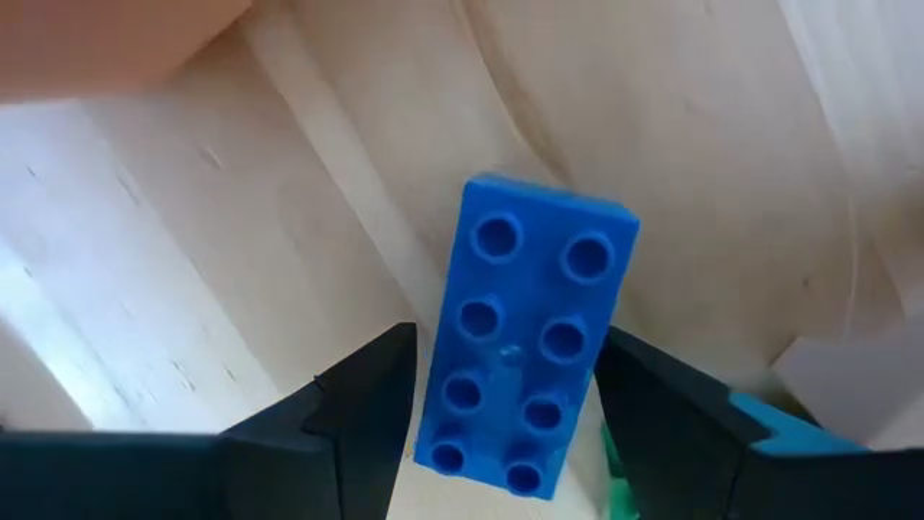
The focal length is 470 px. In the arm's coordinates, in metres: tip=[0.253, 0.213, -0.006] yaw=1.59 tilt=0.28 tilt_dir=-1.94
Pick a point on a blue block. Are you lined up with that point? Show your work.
Blue block: pixel (527, 335)
Spot straight below the gripper: (509, 346)
Error right in the picture ~ 0.006 m
Error up in the picture ~ 0.011 m
Picture right, in the arm's axes = (cos(yaw), sin(yaw)) = (cos(1.59), sin(1.59)) = (-0.019, 1.000)
Picture up, in the arm's axes = (-sin(yaw), cos(yaw)) = (-1.000, -0.019)
Move = error right * picture right + error up * picture up = 0.006 * (-0.019, 1.000) + 0.011 * (-1.000, -0.019) = (-0.011, 0.006) m
New position = tip + move = (0.253, 0.213) + (-0.011, 0.006) = (0.242, 0.219) m
Length of the move = sqrt((-0.011)**2 + 0.006**2) = 0.013 m
Lined up (within 0.02 m)? 0.013 < 0.02, so yes
